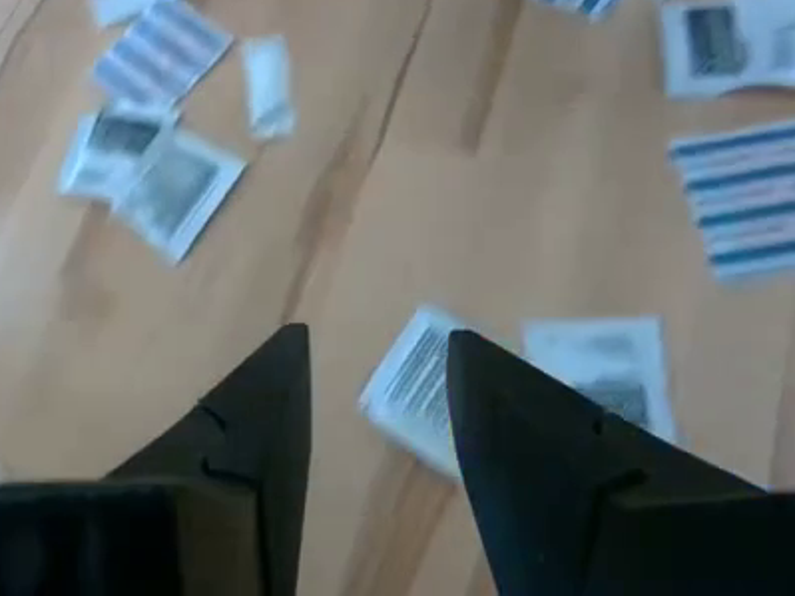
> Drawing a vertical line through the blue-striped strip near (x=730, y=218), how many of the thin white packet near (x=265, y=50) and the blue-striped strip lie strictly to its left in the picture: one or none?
One
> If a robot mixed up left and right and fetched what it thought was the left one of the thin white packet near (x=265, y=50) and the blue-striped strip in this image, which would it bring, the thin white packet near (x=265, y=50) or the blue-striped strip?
The blue-striped strip
